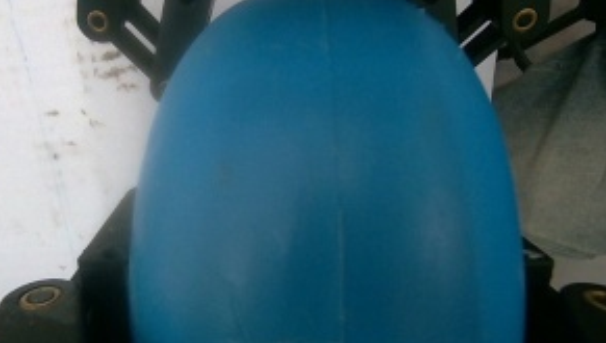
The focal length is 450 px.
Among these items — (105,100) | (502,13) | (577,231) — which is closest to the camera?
(502,13)

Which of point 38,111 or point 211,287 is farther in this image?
point 38,111

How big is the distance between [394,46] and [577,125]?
416mm

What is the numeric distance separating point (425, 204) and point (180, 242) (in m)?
0.036

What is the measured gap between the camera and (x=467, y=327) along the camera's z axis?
67 mm

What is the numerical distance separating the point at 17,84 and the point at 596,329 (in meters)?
0.332

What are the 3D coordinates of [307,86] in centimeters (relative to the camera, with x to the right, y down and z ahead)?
(0.0, -1.3, 6.9)

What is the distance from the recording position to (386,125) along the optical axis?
69mm

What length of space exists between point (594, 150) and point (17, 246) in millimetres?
485

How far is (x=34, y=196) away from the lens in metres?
0.317

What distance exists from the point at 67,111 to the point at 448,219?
296 millimetres

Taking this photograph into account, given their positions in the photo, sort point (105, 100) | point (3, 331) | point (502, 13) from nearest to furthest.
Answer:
point (3, 331), point (502, 13), point (105, 100)

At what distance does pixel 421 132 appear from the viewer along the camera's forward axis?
6.9 cm

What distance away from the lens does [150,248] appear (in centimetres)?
6.8

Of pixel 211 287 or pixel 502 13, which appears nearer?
pixel 211 287

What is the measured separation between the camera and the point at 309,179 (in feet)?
0.216

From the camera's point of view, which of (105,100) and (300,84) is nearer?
(300,84)

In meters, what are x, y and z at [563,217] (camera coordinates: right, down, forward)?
(0.226, 0.041, 0.424)

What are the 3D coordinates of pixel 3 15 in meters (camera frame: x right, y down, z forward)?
(-0.194, -0.102, 0.273)

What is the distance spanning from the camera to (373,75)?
7.1 centimetres

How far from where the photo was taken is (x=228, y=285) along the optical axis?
64 millimetres

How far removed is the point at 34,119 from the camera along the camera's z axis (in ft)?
0.972

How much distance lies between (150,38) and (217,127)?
0.194 feet
